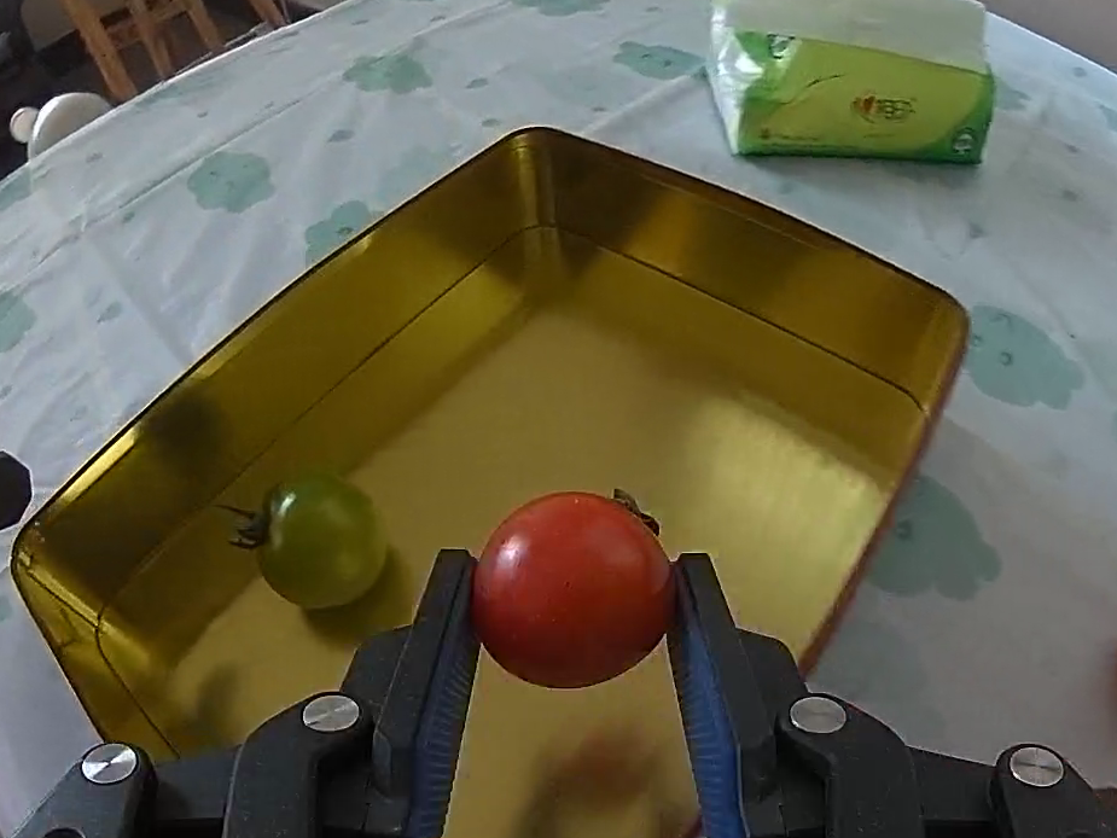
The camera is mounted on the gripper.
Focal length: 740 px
1. Rotate the picture 90 degrees clockwise. Does the green tomato at x=321, y=556 end up above or below the green tissue pack?
[A] above
[B] below
A
2. At the same distance, could all of the green tissue pack be captured in a frame sized to just contain the green tomato at x=321, y=556?
[A] no
[B] yes
A
3. From the viewpoint of someone looking back toward the camera, is the green tissue pack right of the red tomato at x=569, y=583?
[A] no
[B] yes
A
4. Which should you avoid if you want the larger object, the green tissue pack or the green tomato at x=321, y=556?
[A] the green tomato
[B] the green tissue pack
A
5. Towing the green tomato at x=321, y=556 and the green tissue pack away from the lens together, is the green tomato at x=321, y=556 the trailing one?
[A] yes
[B] no
A
